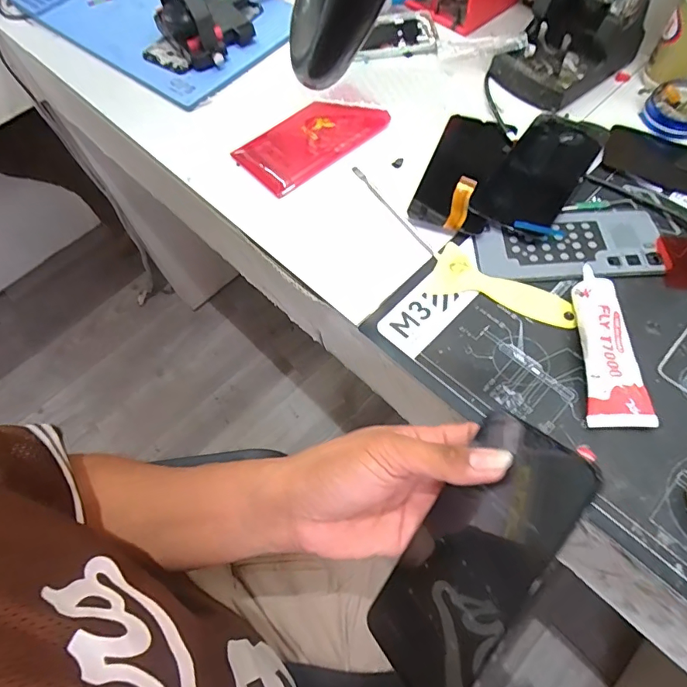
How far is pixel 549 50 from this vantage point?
48.6cm

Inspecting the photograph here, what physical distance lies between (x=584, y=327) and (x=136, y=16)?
24.84 inches

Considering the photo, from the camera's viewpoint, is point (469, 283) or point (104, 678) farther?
point (469, 283)

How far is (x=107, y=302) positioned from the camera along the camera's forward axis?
130.2 cm

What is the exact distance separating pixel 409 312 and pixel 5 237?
1310 mm

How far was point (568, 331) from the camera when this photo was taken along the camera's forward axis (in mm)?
363

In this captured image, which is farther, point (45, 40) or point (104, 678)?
point (45, 40)

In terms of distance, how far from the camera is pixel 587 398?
1.076 feet

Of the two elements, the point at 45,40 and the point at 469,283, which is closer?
the point at 469,283

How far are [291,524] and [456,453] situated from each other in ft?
0.35

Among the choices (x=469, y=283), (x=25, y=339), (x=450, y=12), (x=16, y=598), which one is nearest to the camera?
(x=16, y=598)

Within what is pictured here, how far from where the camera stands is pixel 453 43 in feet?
1.63

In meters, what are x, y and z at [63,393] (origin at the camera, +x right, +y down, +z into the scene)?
(-0.759, 0.136, 1.230)

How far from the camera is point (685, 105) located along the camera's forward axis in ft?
1.49

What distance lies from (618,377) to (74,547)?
35.7 centimetres

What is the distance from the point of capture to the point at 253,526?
11.23 inches

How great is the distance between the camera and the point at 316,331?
478 millimetres

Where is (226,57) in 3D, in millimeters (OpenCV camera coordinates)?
(-138, -339, 537)

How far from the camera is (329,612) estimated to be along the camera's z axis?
0.45 meters

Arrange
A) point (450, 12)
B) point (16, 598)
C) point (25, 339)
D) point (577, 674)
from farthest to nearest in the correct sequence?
point (25, 339), point (577, 674), point (450, 12), point (16, 598)

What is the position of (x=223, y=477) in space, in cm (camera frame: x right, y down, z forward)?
(-8.1, 9.0, 30.6)

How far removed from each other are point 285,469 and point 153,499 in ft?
0.36

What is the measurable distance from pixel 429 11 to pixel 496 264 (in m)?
0.38
